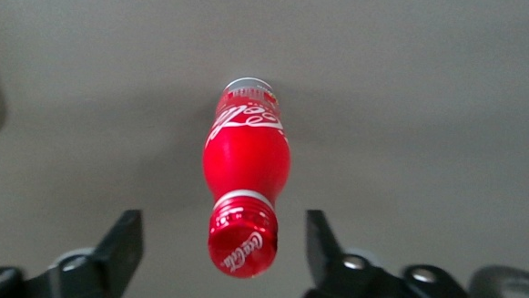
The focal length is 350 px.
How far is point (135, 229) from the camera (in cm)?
13.6
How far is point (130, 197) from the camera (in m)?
0.328
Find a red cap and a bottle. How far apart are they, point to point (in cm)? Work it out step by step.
Red cap: pixel (242, 242), depth ≈ 12.3 cm
Bottle: pixel (247, 153), depth ≈ 16.5 cm
Gap in the image plane ≈ 2.5 cm
Depth gap = 16.5 − 12.3 = 4.2 cm
Straight-line distance = √(gap in the image plane² + depth gap²) = √(2.5² + 4.2²) = 4.9 cm
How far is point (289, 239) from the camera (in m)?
0.336
